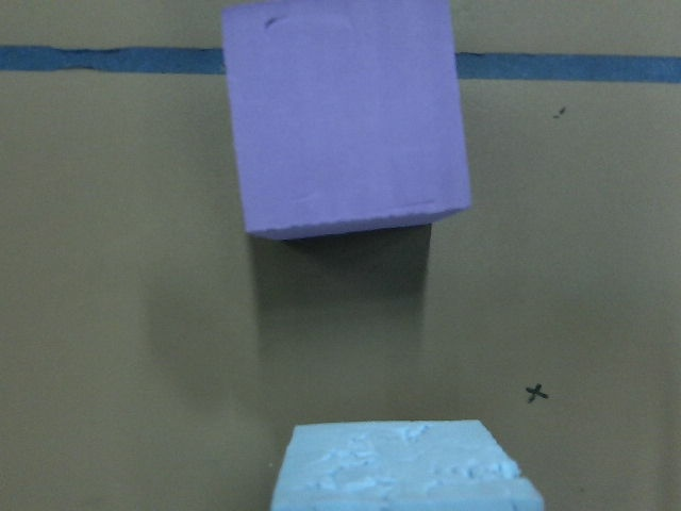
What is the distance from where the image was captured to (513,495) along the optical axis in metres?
0.100

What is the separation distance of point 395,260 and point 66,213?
12.6cm

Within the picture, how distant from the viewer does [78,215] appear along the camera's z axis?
18.7cm

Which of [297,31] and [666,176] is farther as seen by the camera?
[666,176]

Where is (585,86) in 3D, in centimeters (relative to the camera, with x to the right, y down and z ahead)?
(9.2, -6.3, 18.6)

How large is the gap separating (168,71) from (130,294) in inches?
3.38

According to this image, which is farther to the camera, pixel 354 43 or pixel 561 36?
pixel 561 36

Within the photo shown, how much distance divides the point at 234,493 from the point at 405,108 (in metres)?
0.152

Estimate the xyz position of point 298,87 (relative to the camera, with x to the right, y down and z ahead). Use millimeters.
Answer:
(-11, -43, 127)

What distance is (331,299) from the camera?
186 mm

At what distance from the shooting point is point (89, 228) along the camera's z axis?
18.7 cm

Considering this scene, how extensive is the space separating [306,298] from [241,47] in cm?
9.3

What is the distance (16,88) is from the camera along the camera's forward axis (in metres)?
0.187

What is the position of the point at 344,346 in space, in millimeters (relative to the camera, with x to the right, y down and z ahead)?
(1, 35, 186)

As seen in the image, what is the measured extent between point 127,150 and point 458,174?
0.420 ft

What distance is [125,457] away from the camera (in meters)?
0.186

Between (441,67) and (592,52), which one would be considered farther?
(592,52)

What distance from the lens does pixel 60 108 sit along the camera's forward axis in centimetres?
18.7

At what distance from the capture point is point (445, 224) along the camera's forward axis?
0.186m

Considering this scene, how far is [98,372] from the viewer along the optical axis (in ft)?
0.612

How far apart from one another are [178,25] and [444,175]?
12.6 centimetres
